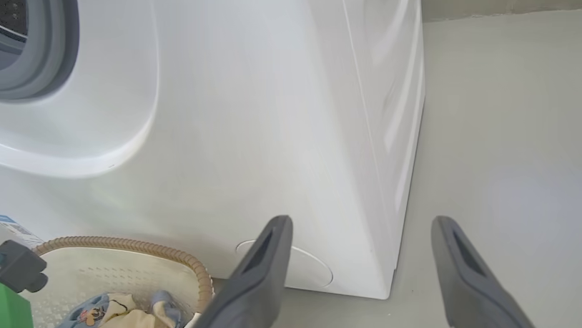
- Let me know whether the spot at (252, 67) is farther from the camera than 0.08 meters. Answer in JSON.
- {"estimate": true}
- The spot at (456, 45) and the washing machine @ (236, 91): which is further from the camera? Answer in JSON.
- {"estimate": "spot at (456, 45)"}
